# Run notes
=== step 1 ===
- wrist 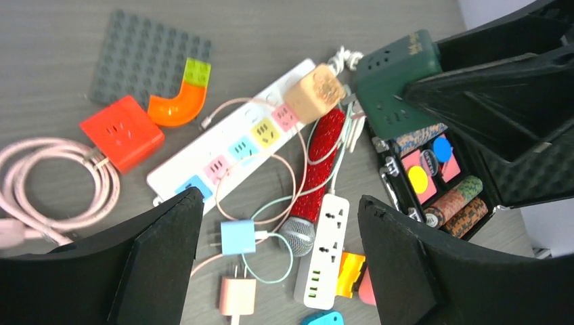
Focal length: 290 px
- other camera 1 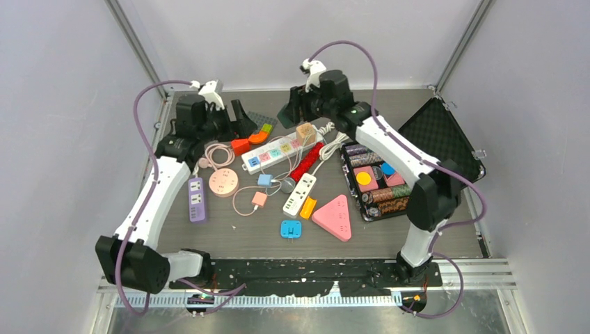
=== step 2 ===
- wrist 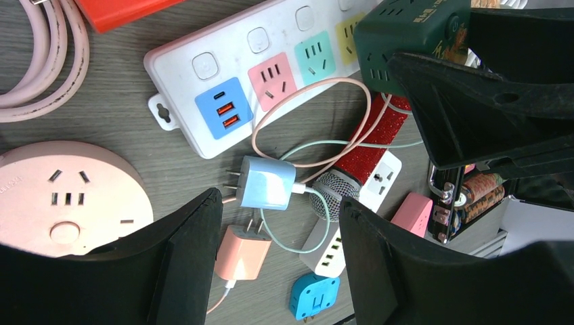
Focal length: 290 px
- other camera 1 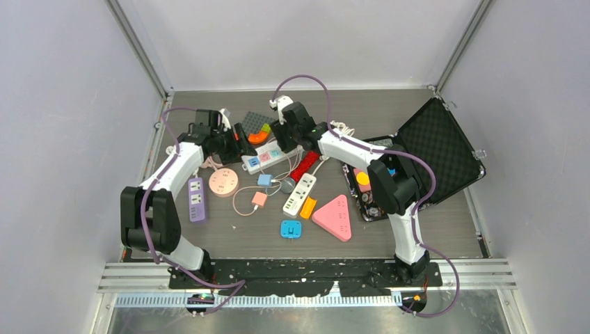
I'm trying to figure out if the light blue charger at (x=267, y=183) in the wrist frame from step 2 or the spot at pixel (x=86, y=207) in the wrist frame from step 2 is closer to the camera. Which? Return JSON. {"estimate": "spot at pixel (x=86, y=207) in the wrist frame from step 2"}
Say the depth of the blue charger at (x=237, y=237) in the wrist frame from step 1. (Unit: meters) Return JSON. {"estimate_m": 0.368}
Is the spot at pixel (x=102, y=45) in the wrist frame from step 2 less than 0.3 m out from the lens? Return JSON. {"estimate": true}
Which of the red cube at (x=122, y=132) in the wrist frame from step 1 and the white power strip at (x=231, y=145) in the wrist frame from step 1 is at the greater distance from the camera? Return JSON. {"estimate": "white power strip"}
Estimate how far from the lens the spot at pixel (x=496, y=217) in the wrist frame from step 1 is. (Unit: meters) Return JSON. {"estimate_m": 0.653}
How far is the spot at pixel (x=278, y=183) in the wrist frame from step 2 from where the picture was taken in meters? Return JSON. {"estimate_m": 0.248}
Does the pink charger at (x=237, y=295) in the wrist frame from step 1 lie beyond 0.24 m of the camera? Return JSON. {"estimate": true}
